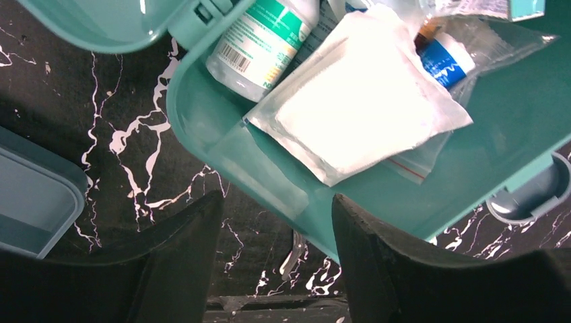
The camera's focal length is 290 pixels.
<question>Moving a pointer rightward across the image, is the white gauze packet at (359, 105) reached after the small bottle at (262, 40)?</question>
<answer>yes</answer>
<question>In OpenGL-style texture coordinates with v = 0 at the bottom of the image, which has the greater v, the small bottle at (262, 40) or the white gauze packet at (359, 105)?</question>
<answer>the small bottle</answer>
<question>Reading this photo left to right like a line of text, which comes first, the small bottle at (262, 40) or the white gauze packet at (359, 105)?</question>
<answer>the small bottle</answer>
<question>If each object's y is its pixel distance from the top edge of the image, which is nearer zero, the small bottle at (262, 40) or the white gauze packet at (359, 105)?</question>
<answer>the small bottle</answer>
